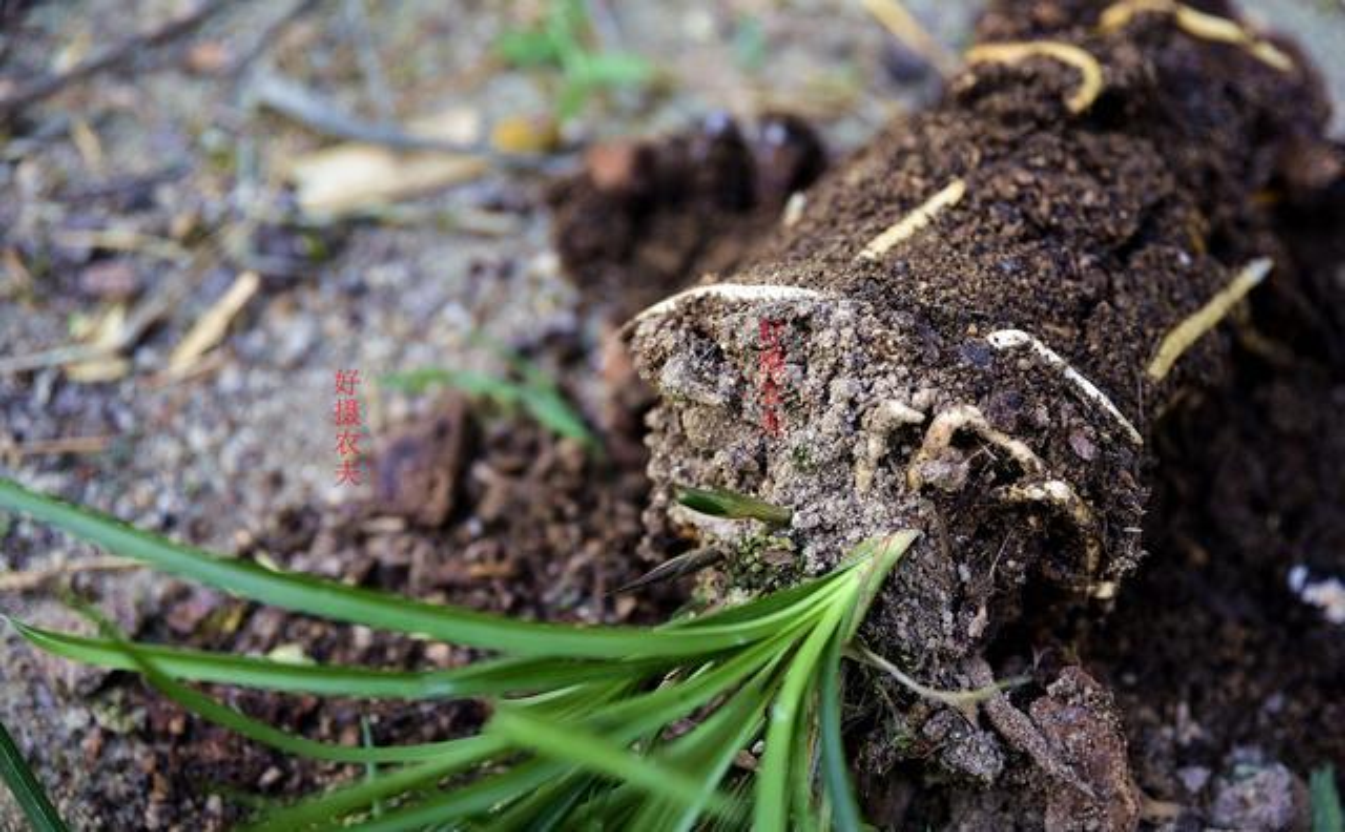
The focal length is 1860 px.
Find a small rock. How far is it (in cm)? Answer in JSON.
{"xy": [423, 465], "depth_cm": 45.1}
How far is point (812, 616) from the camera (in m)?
0.347
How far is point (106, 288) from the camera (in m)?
0.495
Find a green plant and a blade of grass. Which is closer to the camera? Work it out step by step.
Green plant: at (505, 396), depth ≈ 46.9 cm
Blade of grass: at (339, 677), depth ≈ 32.7 cm
Compare the depths: 32.7 < 46.9
Closer: blade of grass
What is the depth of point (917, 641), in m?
0.355
